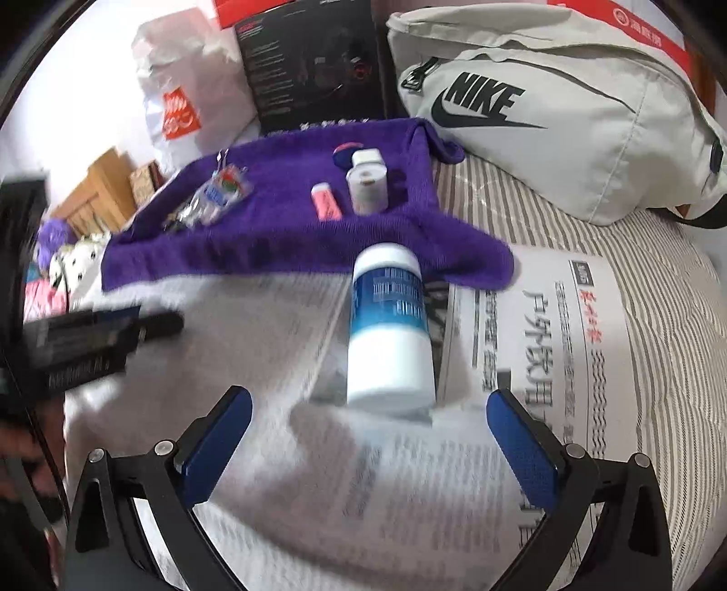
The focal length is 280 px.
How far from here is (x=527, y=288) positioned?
145mm

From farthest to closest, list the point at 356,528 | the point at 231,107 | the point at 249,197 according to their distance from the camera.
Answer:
the point at 231,107 > the point at 249,197 > the point at 356,528

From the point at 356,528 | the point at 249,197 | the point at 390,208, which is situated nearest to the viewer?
the point at 356,528

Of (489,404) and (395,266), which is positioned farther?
(395,266)

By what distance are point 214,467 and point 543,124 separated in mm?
292

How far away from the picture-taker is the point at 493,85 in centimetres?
17.6

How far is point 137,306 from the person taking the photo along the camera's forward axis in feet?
0.537

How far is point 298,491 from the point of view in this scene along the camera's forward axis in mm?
100

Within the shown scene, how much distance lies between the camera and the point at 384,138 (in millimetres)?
268

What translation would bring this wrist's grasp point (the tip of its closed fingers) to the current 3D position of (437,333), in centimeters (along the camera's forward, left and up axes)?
(1.3, -3.4, 2.4)

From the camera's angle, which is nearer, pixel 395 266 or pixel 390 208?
pixel 395 266

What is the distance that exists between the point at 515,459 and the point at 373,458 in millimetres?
59

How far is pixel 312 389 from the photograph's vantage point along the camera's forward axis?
0.438ft

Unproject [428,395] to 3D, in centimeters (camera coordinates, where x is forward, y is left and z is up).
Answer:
(10.1, -2.2, -3.3)

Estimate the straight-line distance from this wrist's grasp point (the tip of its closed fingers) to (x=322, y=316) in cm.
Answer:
5.3

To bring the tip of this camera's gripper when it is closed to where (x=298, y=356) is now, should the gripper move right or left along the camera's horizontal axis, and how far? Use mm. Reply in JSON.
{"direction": "left", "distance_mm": 39}

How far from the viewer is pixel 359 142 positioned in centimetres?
27.7

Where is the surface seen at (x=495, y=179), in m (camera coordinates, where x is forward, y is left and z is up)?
(0.235, -0.125, 0.129)

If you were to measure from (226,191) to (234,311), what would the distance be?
14.0cm

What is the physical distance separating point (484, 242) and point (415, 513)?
0.441ft

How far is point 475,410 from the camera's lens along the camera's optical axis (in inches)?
4.52

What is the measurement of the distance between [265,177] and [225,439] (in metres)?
0.293

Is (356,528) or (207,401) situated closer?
(356,528)

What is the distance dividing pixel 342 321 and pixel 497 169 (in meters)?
0.234

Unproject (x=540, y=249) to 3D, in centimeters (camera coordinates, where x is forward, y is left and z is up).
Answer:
(16.0, -11.5, 4.0)

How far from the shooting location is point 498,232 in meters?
0.186

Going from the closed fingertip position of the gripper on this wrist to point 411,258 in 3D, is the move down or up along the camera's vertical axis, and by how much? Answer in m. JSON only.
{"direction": "up", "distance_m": 0.062}
